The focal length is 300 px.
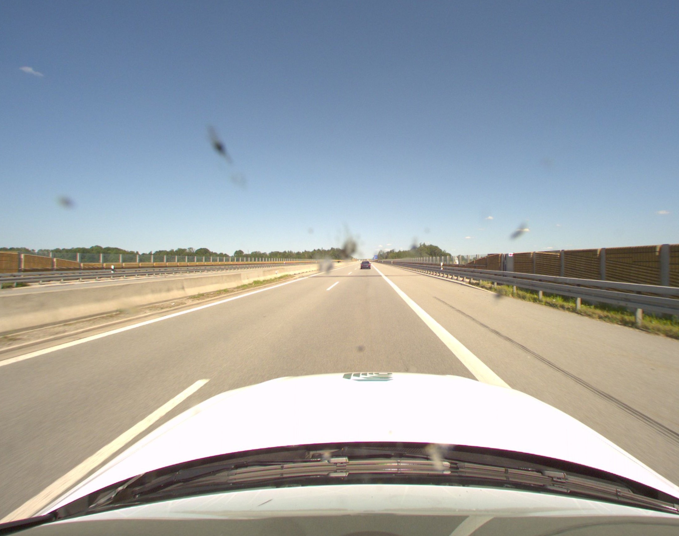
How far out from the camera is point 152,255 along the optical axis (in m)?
33.2

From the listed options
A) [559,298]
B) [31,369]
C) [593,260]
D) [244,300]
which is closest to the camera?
[31,369]

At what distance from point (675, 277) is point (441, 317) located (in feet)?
18.9

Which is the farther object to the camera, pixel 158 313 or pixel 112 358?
pixel 158 313

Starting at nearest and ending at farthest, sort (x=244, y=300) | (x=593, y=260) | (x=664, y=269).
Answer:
(x=664, y=269)
(x=593, y=260)
(x=244, y=300)

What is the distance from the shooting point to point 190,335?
665 cm

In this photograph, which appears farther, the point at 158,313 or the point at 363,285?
the point at 363,285

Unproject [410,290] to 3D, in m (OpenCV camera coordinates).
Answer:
(3.52, 1.09, 14.53)

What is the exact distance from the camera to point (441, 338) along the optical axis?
18.6ft

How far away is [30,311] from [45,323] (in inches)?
14.9

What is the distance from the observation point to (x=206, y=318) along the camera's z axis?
28.4 ft

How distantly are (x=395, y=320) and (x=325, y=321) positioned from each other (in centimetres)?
179

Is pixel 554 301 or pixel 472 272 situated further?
pixel 472 272

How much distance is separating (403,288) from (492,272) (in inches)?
180

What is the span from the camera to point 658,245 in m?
7.23

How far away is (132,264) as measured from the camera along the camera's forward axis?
3051cm

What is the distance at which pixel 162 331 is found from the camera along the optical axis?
7324 mm

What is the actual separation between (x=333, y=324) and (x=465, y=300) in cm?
589

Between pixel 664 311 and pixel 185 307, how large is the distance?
1329 centimetres

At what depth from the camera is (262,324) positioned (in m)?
7.58

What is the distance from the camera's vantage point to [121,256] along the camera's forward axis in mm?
29306

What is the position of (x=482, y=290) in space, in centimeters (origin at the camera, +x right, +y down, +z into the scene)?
(694, 105, 1410)

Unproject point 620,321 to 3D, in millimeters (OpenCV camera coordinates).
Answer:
(6691, 1253, 6696)
